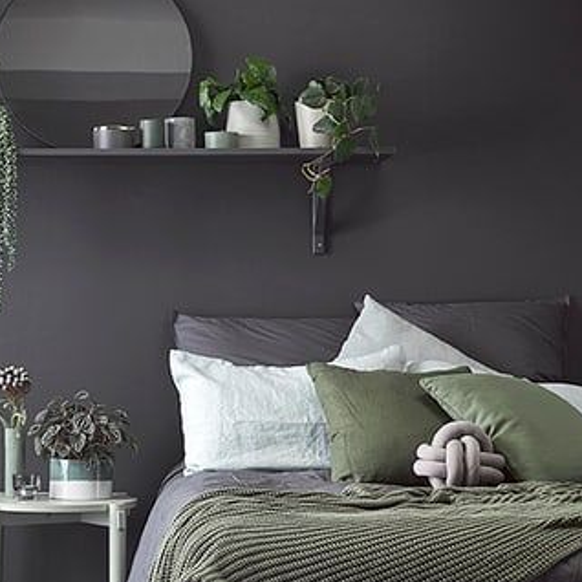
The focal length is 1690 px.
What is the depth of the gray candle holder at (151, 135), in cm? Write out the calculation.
Edges: (151, 118), (151, 149)
Physical size ≈ 8.9 cm
Size in the image = 149 − 118 = 31 px
Depth = focal length × physical size ÷ size in the image = 1690 × 8.9 ÷ 31 = 485.2 cm
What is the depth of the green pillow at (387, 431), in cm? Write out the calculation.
Edges: (324, 420), (450, 420)
Physical size ≈ 31.2 cm
Size in the image = 450 − 324 = 126 px
Depth = focal length × physical size ÷ size in the image = 1690 × 31.2 ÷ 126 = 418.5 cm
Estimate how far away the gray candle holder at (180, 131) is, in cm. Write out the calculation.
Edges: (180, 116), (180, 150)
Physical size ≈ 9.8 cm
Size in the image = 150 − 116 = 34 px
Depth = focal length × physical size ÷ size in the image = 1690 × 9.8 ÷ 34 = 487.1 cm
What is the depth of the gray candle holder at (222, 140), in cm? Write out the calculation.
Edges: (204, 140), (237, 140)
Physical size ≈ 9.7 cm
Size in the image = 237 − 204 = 33 px
Depth = focal length × physical size ÷ size in the image = 1690 × 9.7 ÷ 33 = 496.8 cm
